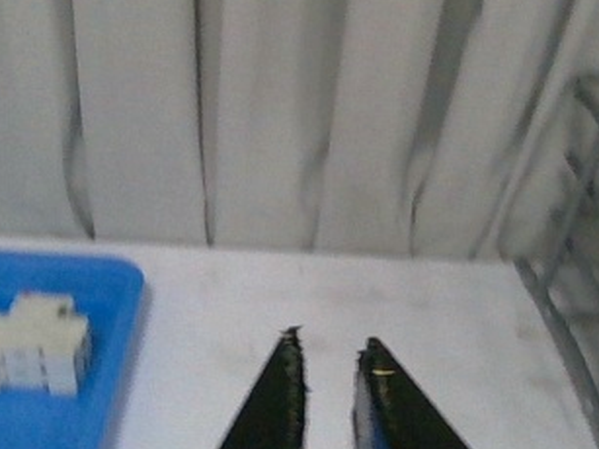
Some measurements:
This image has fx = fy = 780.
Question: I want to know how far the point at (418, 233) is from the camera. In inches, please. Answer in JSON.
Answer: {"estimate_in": 27}

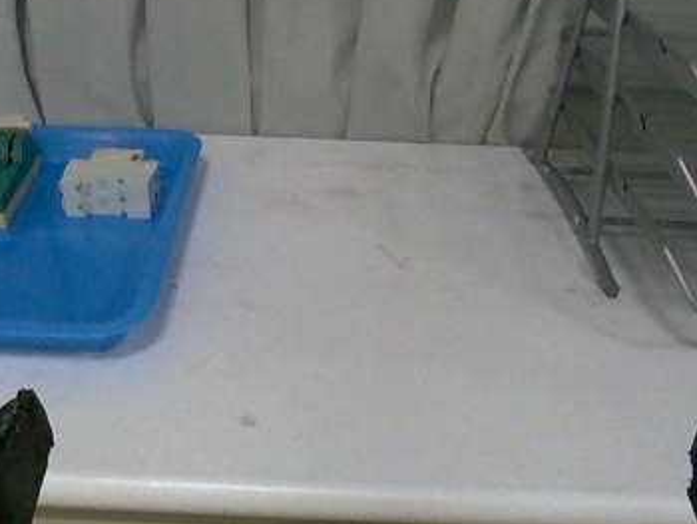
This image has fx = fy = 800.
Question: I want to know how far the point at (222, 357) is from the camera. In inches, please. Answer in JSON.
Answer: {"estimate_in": 20}

